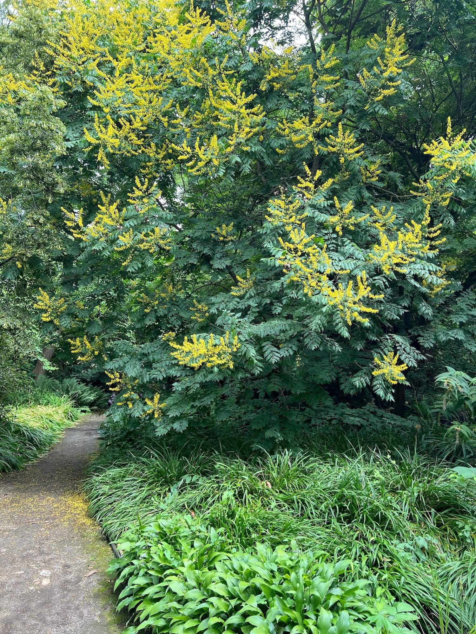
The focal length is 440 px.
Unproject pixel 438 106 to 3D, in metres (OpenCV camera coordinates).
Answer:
(2.62, -2.75, 5.75)

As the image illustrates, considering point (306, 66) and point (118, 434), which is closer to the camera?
point (306, 66)

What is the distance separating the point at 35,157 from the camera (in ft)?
14.8

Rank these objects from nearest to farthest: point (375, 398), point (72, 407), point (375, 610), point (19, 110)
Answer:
1. point (375, 610)
2. point (19, 110)
3. point (375, 398)
4. point (72, 407)

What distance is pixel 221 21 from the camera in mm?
5180

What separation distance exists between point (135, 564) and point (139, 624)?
37 centimetres

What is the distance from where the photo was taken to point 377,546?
2865mm

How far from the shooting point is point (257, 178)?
17.2 feet

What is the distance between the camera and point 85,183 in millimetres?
5105

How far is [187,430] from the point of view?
5062mm

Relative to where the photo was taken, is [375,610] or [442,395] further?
[442,395]

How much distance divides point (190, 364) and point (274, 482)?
1258mm

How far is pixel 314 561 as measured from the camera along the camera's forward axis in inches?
107

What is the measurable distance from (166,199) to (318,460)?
352 cm

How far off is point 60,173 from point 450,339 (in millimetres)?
4946

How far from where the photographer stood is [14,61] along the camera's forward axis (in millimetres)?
5207

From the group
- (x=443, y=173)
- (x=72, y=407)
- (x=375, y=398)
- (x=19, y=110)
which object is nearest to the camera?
(x=443, y=173)

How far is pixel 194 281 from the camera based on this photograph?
5367mm

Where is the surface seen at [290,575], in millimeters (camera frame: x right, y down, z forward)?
(289, 1422, 2424)

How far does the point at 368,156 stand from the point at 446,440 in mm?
2964

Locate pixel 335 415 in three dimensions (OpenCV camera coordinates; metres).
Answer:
(1.07, 1.09, 4.85)

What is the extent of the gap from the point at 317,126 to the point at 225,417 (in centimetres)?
301

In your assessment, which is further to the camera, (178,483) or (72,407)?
(72,407)
